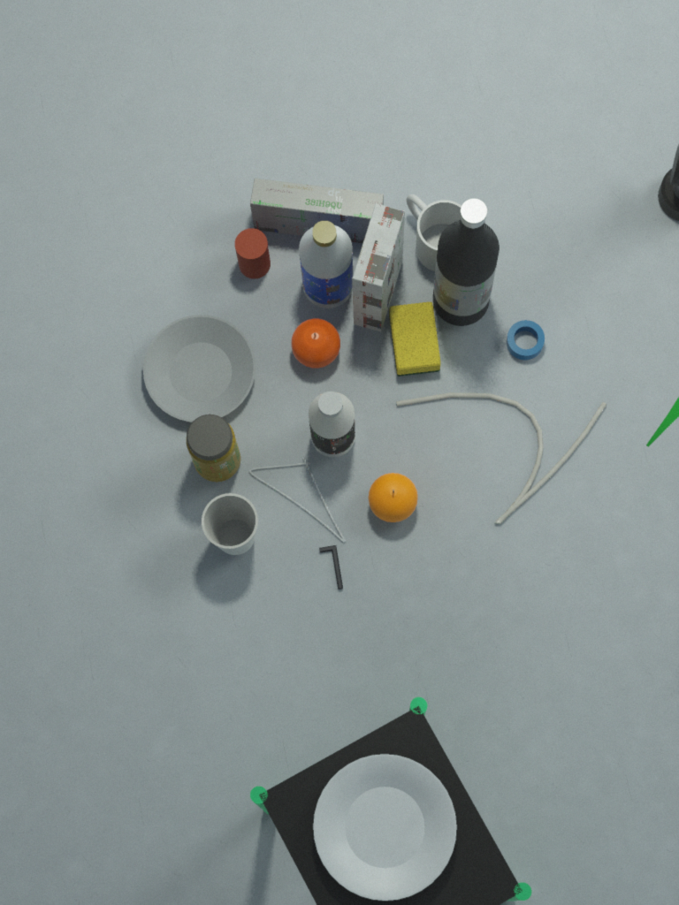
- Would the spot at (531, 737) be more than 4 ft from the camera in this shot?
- Yep
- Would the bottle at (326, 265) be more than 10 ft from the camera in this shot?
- Nope
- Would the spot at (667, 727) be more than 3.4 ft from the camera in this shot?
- Yep
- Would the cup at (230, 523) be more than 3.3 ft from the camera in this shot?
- Yep
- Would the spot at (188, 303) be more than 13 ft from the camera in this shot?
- Nope
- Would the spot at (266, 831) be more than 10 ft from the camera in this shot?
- Nope
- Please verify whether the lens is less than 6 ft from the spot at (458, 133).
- Nope
